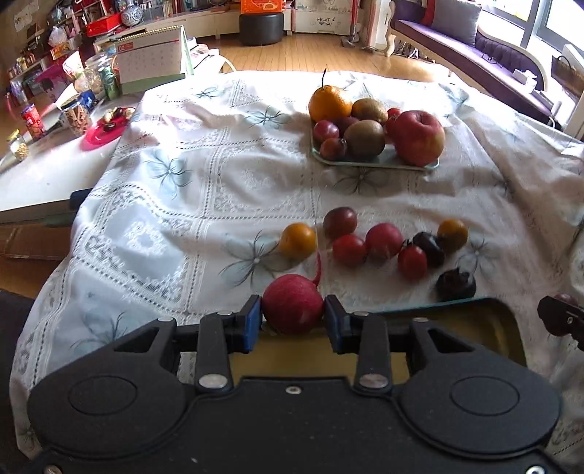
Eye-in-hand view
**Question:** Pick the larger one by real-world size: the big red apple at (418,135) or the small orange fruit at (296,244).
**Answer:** big red apple

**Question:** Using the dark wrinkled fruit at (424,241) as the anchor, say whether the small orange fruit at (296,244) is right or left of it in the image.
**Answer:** left

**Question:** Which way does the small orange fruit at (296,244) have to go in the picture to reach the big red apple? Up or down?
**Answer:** up

